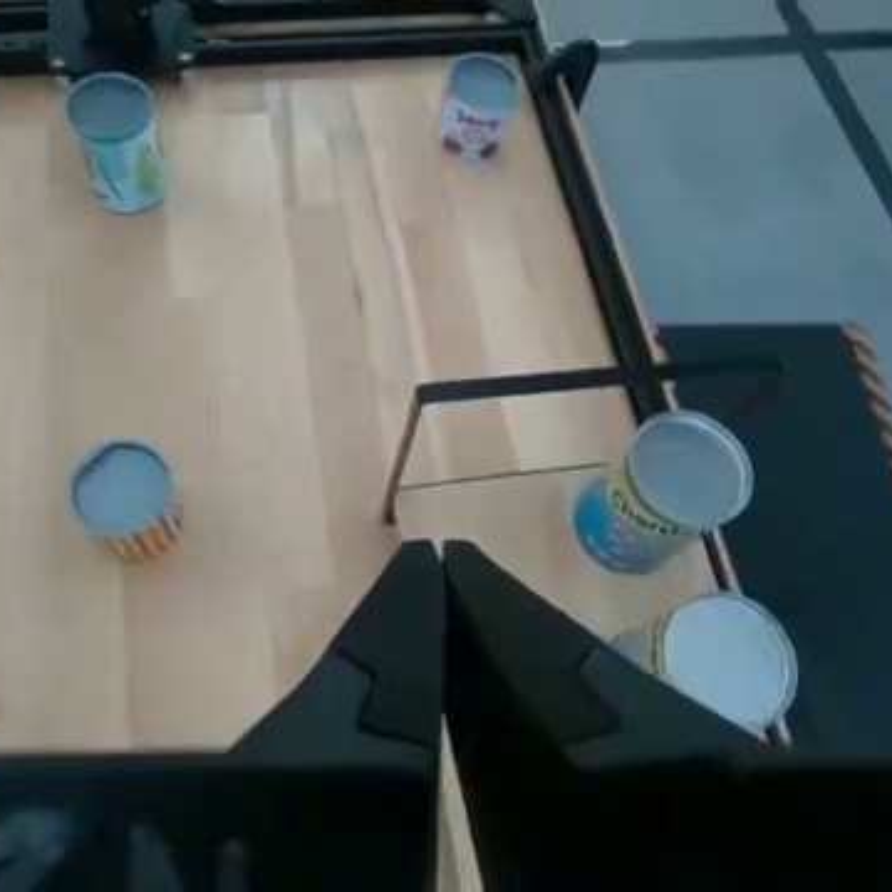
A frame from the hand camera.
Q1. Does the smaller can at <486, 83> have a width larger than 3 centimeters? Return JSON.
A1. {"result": true}

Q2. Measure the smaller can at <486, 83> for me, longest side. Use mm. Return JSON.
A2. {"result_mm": 83}

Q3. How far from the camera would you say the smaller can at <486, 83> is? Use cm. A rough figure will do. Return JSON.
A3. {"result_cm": 67}

